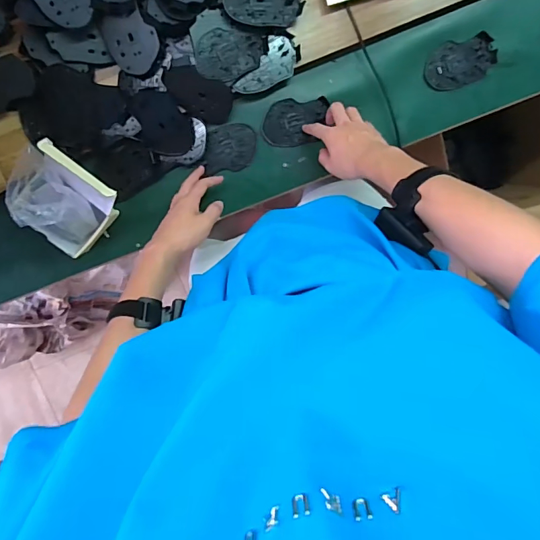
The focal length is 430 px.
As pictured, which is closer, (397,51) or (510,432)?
(510,432)

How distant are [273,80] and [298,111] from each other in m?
0.063

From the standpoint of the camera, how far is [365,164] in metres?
0.540

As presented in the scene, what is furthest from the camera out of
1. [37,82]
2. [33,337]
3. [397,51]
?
[33,337]

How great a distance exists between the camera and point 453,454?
23.8 cm

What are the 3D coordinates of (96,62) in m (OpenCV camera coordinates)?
(-0.265, -0.316, 0.610)

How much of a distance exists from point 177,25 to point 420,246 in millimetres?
454

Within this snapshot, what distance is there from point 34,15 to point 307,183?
0.483 meters

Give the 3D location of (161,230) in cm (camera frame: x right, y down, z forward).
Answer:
(-14.7, -5.6, 57.5)

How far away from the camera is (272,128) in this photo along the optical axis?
68.5cm

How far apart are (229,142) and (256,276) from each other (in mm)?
314

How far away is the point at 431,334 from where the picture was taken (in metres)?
0.311

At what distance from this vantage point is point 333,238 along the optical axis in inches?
18.74

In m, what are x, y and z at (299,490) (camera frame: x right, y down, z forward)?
(0.014, 0.109, 0.239)

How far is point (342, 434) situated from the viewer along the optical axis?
0.269 meters

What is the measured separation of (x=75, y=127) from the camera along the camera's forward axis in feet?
2.069

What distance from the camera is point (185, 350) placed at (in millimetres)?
353

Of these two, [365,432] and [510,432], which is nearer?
[510,432]

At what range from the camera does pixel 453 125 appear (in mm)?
715

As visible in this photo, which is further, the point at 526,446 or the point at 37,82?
the point at 37,82

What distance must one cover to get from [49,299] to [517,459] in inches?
54.78

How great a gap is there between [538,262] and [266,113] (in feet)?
1.505

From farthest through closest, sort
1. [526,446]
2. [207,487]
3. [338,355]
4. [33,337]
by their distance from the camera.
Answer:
[33,337]
[338,355]
[207,487]
[526,446]
